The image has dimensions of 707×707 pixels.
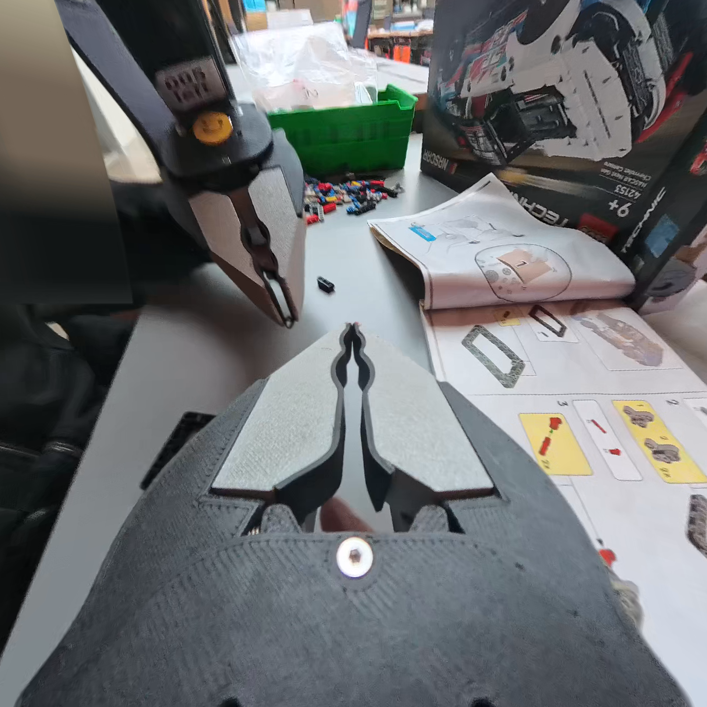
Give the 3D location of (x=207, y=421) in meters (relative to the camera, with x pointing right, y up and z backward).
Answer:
(-0.108, -0.050, -0.220)

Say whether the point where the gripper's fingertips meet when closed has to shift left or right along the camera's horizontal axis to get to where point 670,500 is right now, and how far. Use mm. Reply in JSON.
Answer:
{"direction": "right", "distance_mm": 180}

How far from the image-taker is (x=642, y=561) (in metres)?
0.151

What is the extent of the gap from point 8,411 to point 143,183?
0.748ft

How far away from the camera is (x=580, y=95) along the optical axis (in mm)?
290

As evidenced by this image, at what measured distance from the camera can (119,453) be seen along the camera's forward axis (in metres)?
0.210

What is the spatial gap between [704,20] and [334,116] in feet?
1.403

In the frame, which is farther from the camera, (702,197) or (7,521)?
(702,197)

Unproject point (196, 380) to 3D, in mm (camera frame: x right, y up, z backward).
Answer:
(-133, -23, -251)

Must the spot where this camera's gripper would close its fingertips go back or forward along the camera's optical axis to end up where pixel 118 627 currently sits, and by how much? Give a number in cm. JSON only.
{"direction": "back", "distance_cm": 10.8}

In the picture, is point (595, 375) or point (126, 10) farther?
point (595, 375)

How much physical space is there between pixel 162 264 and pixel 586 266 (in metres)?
0.423

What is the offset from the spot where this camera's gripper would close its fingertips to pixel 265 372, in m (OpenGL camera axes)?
(-0.074, -0.030, -0.100)

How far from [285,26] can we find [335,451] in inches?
148.32

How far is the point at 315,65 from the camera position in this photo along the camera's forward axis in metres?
0.548

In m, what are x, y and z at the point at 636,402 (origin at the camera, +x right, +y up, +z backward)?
(0.201, -0.035, -0.211)

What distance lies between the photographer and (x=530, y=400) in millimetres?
216

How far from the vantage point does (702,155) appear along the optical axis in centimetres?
21.4

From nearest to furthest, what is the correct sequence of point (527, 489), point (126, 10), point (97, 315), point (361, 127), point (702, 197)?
1. point (527, 489)
2. point (126, 10)
3. point (702, 197)
4. point (97, 315)
5. point (361, 127)

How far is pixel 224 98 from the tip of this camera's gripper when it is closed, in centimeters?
18.6

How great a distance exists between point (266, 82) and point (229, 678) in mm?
738

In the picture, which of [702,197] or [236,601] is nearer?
[236,601]

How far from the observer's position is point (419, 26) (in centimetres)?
311.0

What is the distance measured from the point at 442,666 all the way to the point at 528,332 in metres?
0.269

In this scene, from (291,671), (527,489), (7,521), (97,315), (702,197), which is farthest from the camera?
(97,315)

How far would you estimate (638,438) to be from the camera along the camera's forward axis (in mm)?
193

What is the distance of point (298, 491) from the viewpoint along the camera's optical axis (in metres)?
0.067
